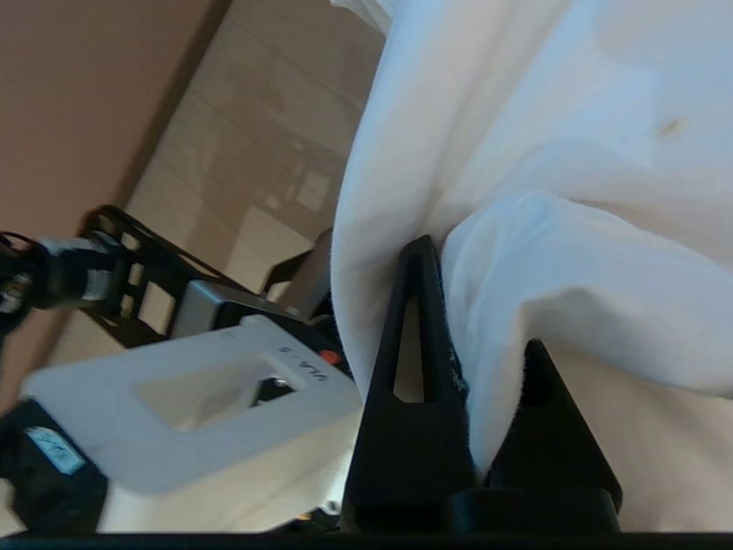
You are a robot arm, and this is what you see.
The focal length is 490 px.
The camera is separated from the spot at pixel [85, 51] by 107 centimetres.
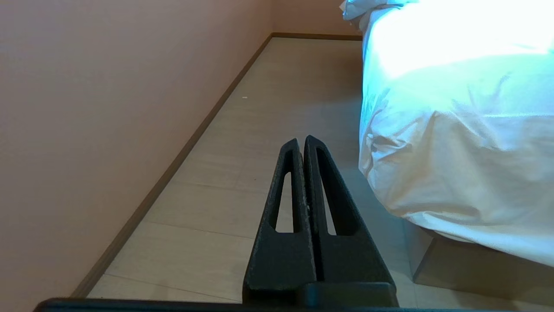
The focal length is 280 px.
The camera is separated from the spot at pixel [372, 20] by 94 centimetres.
